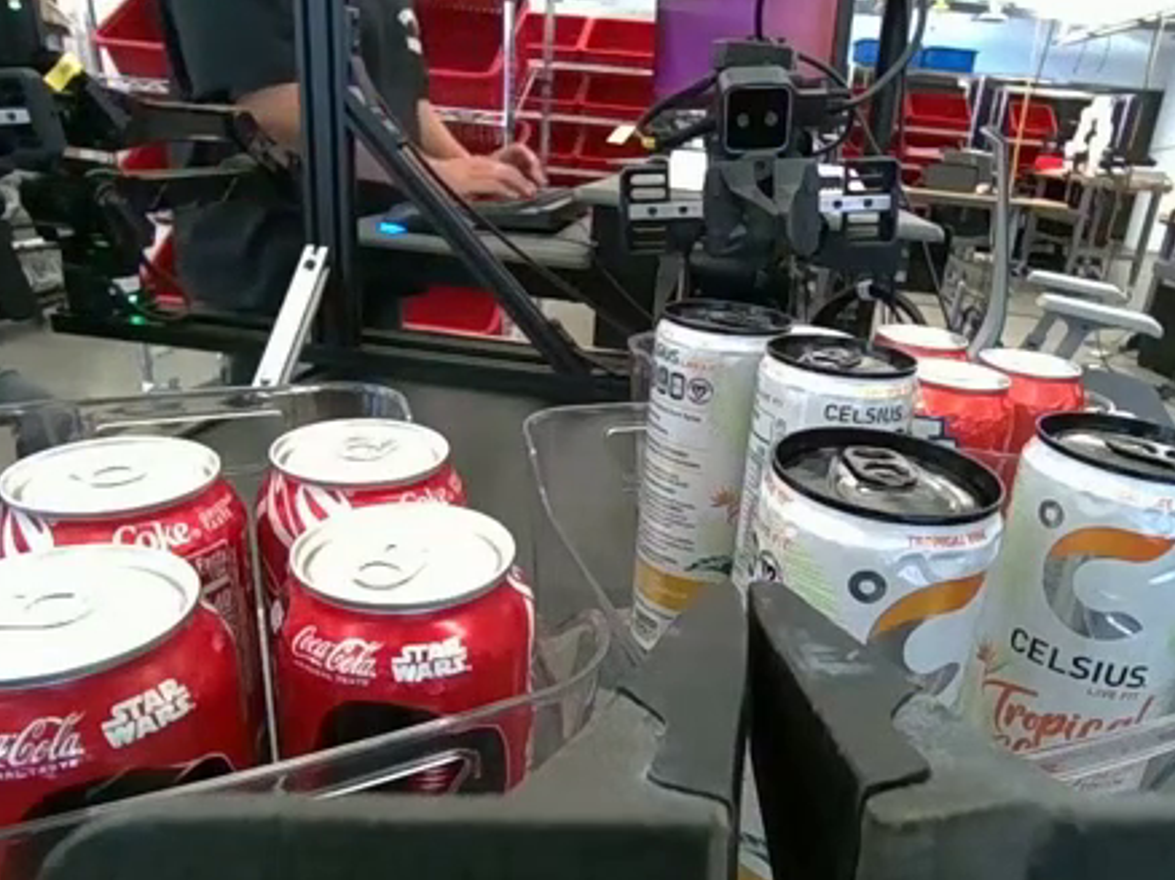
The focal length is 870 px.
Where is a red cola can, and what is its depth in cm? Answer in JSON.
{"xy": [135, 492], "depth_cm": 23.0}
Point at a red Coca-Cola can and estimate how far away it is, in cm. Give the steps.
Location: (350, 465)
Edge pixels: (258, 547), (431, 429)
Size in the image = sqrt((431 - 258)**2 + (547 - 429)**2) = 209 px
True size ~ 6.6 cm
Distance from the camera = focal length * true size / size in the image = 870 * 6.6 / 209 = 27.5 cm
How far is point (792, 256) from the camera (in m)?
0.54
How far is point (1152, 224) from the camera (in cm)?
403.2
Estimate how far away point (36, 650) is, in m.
0.17
